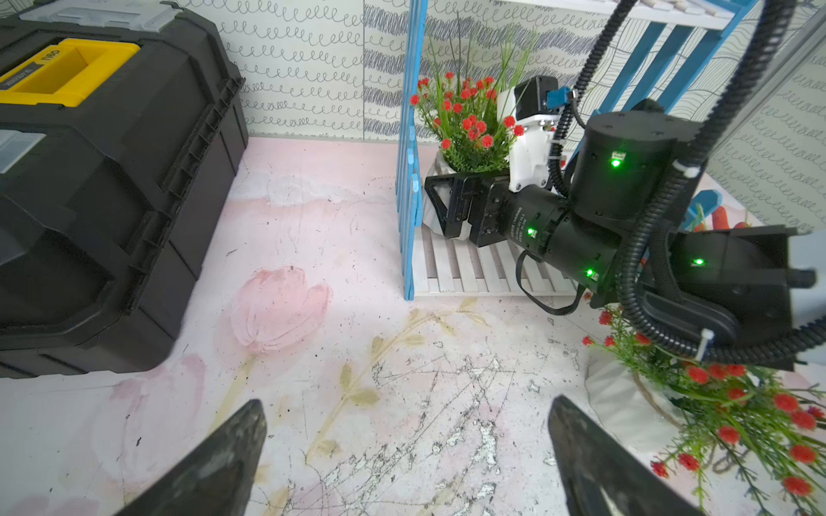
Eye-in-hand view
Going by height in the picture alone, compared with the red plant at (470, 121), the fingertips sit lower.
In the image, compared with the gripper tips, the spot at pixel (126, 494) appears lower.
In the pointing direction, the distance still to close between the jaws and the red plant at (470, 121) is 22 centimeters.
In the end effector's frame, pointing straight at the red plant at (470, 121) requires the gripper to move up.
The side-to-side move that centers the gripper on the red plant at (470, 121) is 6 centimeters to the right.
